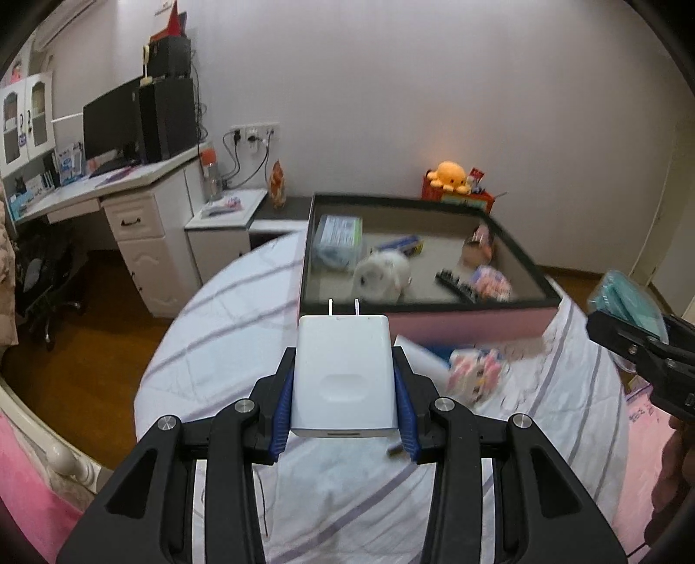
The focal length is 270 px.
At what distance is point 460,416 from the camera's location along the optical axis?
0.224 ft

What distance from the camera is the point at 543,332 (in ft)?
0.824

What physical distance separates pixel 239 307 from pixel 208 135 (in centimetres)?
127.2

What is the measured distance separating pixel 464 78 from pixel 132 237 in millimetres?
1670

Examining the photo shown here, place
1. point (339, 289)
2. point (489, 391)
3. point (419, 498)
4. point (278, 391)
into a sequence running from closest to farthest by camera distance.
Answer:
1. point (278, 391)
2. point (419, 498)
3. point (489, 391)
4. point (339, 289)

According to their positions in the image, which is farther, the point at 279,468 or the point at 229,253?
the point at 229,253

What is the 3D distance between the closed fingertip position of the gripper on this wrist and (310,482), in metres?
0.104

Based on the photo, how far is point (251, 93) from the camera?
3.200 feet

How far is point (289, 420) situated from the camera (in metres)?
0.084

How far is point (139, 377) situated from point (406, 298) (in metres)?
1.202

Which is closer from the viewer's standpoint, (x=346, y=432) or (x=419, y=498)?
(x=346, y=432)

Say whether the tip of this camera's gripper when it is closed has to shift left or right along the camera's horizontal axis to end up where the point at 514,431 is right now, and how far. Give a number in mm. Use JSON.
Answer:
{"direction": "right", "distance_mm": 51}

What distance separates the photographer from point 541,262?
159.4 centimetres

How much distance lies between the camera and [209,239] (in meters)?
1.044

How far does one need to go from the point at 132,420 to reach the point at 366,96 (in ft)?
5.717

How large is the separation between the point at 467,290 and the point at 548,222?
172.0 centimetres

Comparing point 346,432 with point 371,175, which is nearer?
point 346,432

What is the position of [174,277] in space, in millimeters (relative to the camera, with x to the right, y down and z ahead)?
(-713, -38, 993)

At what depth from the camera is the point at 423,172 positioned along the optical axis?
1.248m

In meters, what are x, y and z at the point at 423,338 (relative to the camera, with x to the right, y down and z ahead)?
(0.075, 0.048, 0.233)

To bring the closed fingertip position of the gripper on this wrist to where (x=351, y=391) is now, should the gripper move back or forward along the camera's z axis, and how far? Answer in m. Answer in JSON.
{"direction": "back", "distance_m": 0.040}

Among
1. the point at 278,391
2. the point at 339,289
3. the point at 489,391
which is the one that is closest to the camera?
the point at 278,391

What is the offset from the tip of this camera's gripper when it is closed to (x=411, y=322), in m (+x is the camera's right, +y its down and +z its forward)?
(0.060, -0.003, 0.090)

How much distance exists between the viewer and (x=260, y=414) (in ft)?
0.238

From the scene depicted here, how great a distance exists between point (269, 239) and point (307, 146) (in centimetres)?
50.8

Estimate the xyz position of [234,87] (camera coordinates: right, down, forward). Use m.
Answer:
(-0.506, -0.948, 0.943)

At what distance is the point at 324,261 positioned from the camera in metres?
0.321
